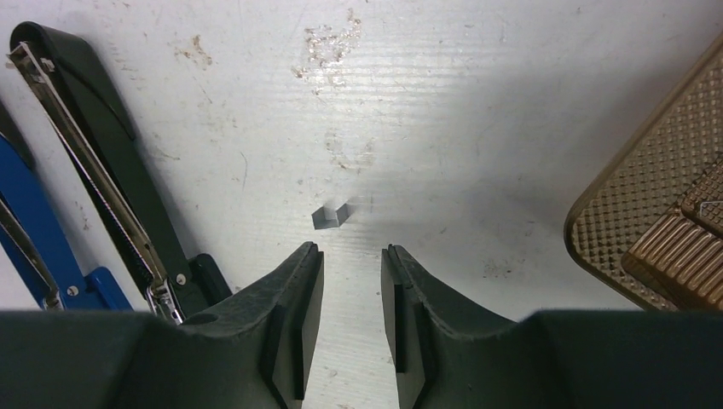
Is the spot at (71, 187) out past 500 mm from the camera?
A) Yes
B) No
Answer: B
how far the spot at (453, 229) from the spot at (534, 239)
A) 49 mm
B) 35 mm
Answer: B
Between the spot at (373, 295) and the spot at (332, 373), how far is it?
A) 57 mm
B) 22 mm
C) 35 mm
D) 13 mm
Answer: A
From this vantage point, how far off is the spot at (534, 239)?
A) 258 mm
B) 162 mm
C) 64 mm
D) 102 mm
Answer: B
Which is nearest the camera out of the spot at (453, 229) and the spot at (332, 373)?
A) the spot at (453, 229)
B) the spot at (332, 373)
Answer: A
Which is closest to the camera between the spot at (175, 370) and the spot at (418, 178)?
A) the spot at (175, 370)
B) the spot at (418, 178)
Answer: A
Looking at this photo, what's the depth of the spot at (373, 295)?
A) 379 mm
B) 757 mm
C) 190 mm
D) 95 mm
Answer: C
